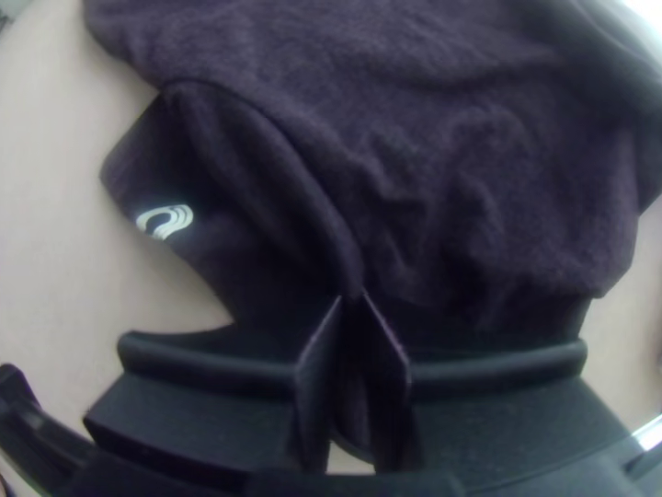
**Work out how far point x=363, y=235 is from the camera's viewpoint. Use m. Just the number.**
0.113

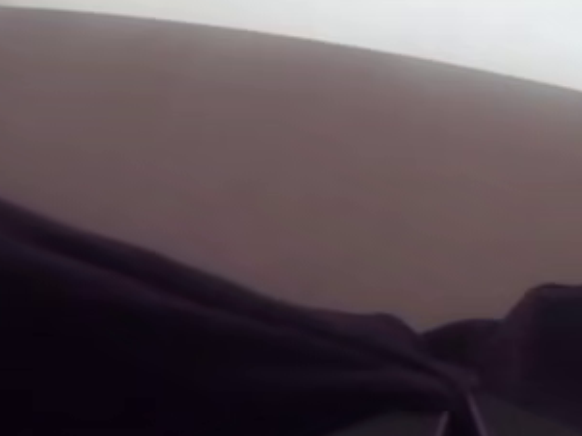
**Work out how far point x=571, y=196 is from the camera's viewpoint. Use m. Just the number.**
0.208

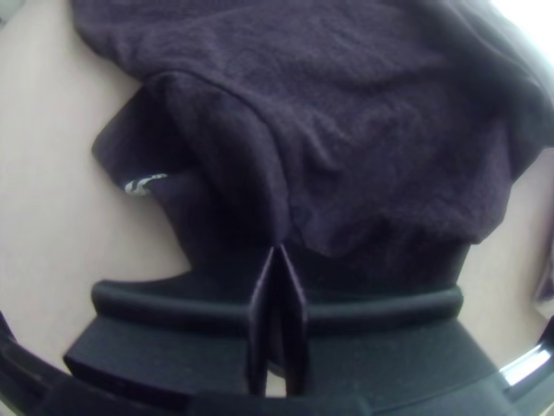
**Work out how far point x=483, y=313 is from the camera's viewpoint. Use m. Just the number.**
0.129

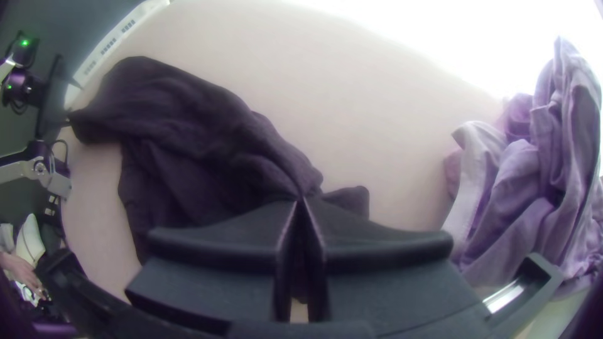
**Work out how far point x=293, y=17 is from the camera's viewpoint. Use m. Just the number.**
0.366

